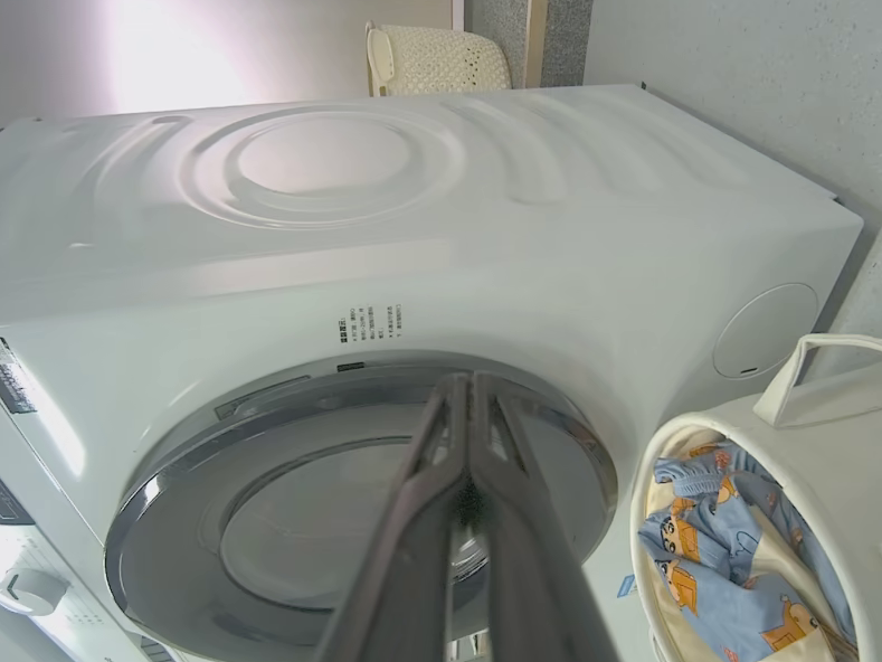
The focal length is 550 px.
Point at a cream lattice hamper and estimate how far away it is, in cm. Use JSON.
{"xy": [436, 60], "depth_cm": 97.0}
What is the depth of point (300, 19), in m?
1.124
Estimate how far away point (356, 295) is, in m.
0.392
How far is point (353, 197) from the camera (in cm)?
46.1
